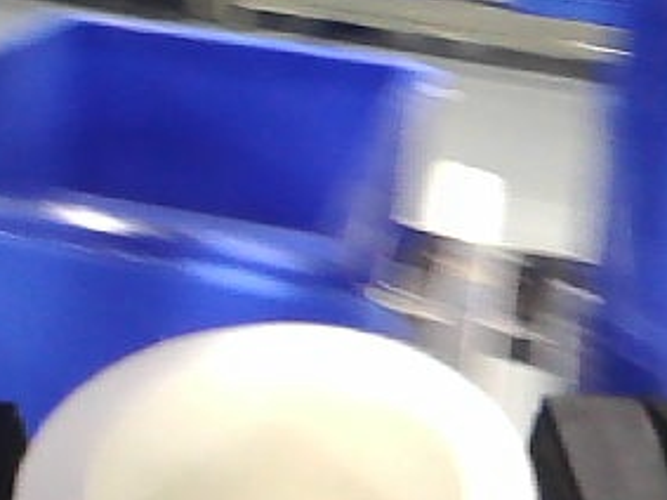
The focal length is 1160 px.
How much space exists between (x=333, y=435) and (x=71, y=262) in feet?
1.43

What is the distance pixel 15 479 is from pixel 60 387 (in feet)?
1.49

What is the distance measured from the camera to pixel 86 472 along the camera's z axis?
10.5 cm

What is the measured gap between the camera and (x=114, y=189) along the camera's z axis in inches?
37.76

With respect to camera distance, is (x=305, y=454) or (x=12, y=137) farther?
(x=12, y=137)

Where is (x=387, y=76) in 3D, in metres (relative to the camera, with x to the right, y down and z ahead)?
(0.040, -0.130, 0.871)

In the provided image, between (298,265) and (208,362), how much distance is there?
0.39 metres

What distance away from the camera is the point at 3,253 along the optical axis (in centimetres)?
53.4

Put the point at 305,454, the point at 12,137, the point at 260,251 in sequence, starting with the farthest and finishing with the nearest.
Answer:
the point at 12,137 > the point at 260,251 > the point at 305,454

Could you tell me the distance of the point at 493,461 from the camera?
0.11m

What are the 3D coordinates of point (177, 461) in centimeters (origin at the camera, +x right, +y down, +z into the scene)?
(-1.4, 1.9, 10.9)

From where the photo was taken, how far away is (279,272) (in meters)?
0.49

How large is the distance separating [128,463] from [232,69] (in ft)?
2.71

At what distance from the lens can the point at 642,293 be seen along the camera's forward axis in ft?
1.87

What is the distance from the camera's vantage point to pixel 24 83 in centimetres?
86.4

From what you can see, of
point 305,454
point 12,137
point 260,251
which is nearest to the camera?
point 305,454

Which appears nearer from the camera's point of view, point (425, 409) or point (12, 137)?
point (425, 409)

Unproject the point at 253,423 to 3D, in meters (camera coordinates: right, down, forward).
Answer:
(-0.007, 0.016, 0.106)

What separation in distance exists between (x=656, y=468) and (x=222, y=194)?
0.85 metres

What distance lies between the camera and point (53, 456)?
10.7cm

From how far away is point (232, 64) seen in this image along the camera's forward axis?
2.995 feet

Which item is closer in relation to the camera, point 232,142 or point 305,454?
point 305,454

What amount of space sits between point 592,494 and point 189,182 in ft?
2.81
